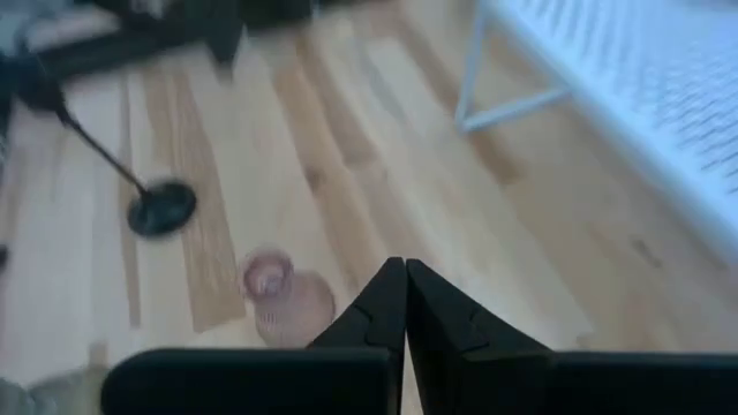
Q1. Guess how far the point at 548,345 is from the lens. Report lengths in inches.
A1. 12 in

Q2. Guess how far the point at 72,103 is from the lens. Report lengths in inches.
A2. 19 in

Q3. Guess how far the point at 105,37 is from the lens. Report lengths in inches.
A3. 21 in

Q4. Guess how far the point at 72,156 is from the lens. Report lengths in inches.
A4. 17 in

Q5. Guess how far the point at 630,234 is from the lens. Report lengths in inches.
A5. 13 in

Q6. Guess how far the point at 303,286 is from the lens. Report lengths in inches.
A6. 13 in

